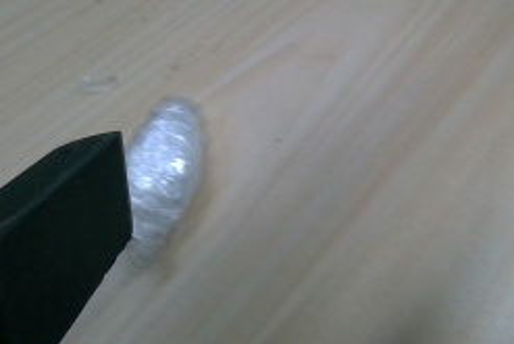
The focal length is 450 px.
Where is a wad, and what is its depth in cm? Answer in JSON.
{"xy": [167, 165], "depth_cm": 14.9}
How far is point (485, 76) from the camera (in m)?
0.184
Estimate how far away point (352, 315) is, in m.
0.139
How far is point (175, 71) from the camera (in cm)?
19.0
